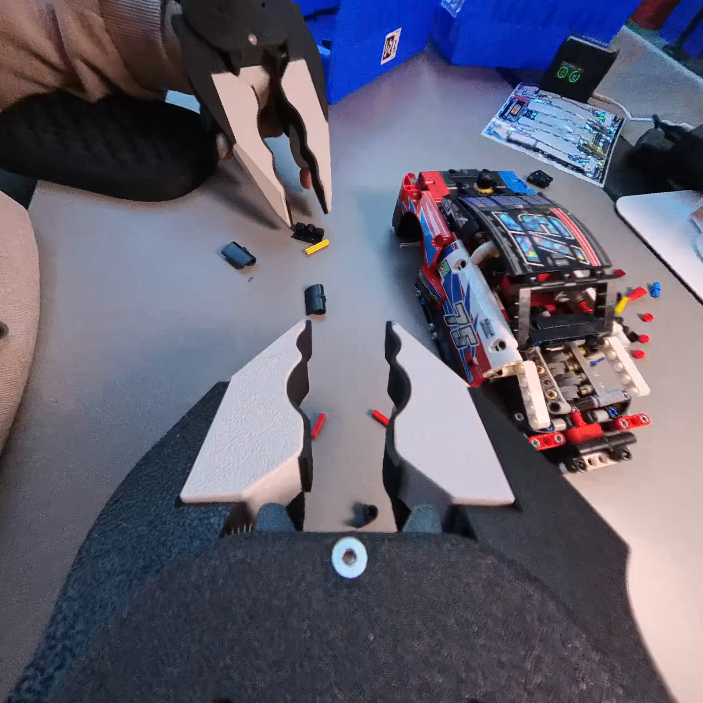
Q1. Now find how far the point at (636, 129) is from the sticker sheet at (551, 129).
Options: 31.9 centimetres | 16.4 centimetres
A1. 16.4 centimetres

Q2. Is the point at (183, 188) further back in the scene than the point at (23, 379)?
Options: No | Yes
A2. Yes

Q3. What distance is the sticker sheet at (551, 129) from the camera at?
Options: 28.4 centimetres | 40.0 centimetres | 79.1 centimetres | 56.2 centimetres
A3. 40.0 centimetres

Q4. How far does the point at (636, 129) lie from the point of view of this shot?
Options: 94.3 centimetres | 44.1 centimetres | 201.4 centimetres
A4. 44.1 centimetres

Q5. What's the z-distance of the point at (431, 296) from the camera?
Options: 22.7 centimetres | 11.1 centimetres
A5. 22.7 centimetres

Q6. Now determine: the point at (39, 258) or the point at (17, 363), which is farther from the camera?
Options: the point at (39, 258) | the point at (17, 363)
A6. the point at (39, 258)

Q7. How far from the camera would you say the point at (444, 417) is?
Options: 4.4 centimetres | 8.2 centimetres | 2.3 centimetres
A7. 8.2 centimetres

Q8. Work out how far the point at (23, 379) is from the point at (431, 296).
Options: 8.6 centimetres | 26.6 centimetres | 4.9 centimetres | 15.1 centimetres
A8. 26.6 centimetres

